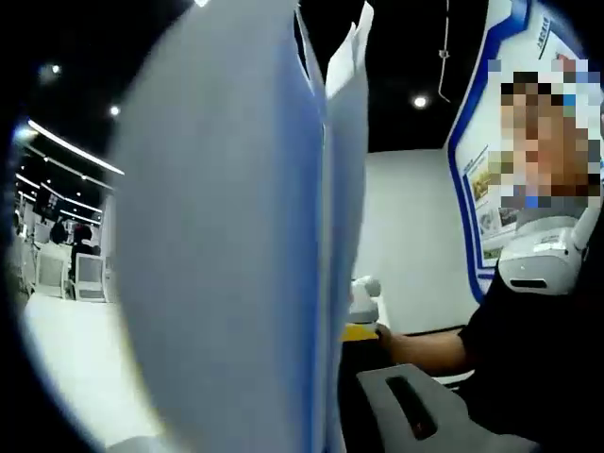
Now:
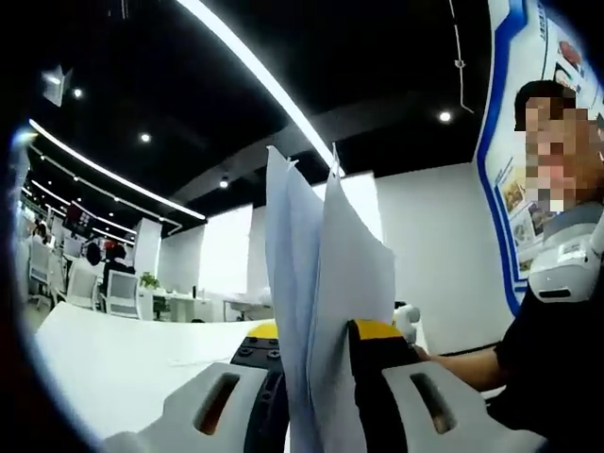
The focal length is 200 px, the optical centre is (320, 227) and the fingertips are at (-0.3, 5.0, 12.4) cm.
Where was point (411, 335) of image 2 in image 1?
[372, 311]
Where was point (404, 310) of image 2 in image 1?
[362, 283]
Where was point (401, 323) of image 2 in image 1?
[359, 296]
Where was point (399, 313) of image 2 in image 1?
[357, 286]
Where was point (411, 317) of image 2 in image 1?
[370, 291]
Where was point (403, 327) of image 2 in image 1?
[361, 300]
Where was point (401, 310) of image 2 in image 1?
[359, 283]
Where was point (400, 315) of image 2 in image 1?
[358, 288]
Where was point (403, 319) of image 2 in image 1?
[361, 292]
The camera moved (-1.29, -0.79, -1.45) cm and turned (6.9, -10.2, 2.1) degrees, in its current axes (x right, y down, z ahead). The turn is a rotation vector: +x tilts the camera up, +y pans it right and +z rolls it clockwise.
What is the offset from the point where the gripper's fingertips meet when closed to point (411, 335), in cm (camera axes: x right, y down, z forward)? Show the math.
In image 1: (372, 311)
Lens distortion: too large to triangulate
Estimated depth ≈ 27.2 cm
Right of the camera ≈ 15.1 cm
Down from the camera ≈ 18.1 cm
Offset = (right, down, depth) - fingertips = (15.1, 18.1, 27.2) - (-0.3, 5.0, 12.4) = (15.4, 13.1, 14.8) cm
Would the fingertips close on that exact spot? no
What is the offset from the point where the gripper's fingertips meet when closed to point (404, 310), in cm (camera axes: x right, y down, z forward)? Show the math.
In image 1: (362, 283)
Lens distortion: too large to triangulate
Estimated depth ≈ 29.4 cm
Right of the camera ≈ 14.1 cm
Down from the camera ≈ 14.2 cm
Offset = (right, down, depth) - fingertips = (14.1, 14.2, 29.4) - (-0.3, 5.0, 12.4) = (14.4, 9.2, 17.0) cm
Would the fingertips close on that exact spot? no
